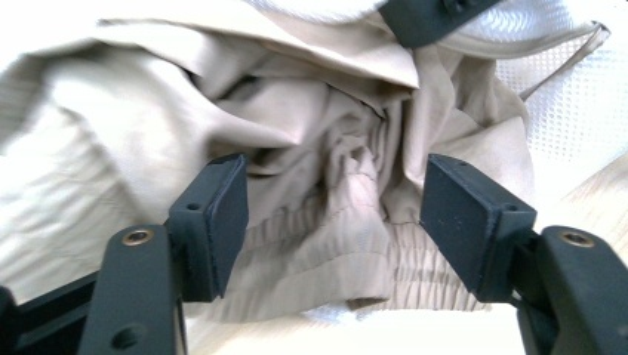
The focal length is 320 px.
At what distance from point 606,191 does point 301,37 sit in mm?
258

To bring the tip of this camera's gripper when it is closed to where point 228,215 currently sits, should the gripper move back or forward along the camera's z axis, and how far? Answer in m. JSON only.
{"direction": "back", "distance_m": 0.023}

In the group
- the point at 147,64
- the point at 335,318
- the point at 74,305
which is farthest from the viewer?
the point at 335,318

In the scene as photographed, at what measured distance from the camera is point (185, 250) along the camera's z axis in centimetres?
7.3

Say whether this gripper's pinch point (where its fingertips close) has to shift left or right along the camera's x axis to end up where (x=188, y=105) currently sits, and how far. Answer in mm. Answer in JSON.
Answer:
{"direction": "left", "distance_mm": 41}

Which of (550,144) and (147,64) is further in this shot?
(550,144)

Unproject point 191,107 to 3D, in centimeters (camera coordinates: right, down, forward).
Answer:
(-3.5, -2.0, 9.2)

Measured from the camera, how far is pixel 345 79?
118 millimetres

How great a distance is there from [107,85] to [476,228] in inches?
4.20

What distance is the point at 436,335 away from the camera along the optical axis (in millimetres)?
189

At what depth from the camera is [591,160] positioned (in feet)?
0.759

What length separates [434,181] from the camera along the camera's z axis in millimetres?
95

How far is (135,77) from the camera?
0.302 feet

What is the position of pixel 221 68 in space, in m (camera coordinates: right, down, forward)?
(-0.028, -0.033, 0.097)

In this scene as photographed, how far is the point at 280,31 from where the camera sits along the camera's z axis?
94 millimetres

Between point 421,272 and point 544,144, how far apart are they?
13.4 centimetres

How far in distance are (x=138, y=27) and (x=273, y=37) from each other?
0.120 feet

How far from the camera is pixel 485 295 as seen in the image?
0.240 feet

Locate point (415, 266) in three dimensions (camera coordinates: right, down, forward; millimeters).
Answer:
(61, 53, 192)

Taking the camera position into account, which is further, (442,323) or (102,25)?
(442,323)

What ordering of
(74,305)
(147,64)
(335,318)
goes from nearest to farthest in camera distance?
(74,305) < (147,64) < (335,318)

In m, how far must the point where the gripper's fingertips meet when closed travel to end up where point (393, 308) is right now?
0.123

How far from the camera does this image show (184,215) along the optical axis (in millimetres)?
71

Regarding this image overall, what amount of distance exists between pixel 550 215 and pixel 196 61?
0.794 ft

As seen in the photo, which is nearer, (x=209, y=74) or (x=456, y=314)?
(x=209, y=74)

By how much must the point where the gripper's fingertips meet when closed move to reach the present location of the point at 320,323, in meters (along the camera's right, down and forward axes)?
(-0.001, 0.089, 0.078)
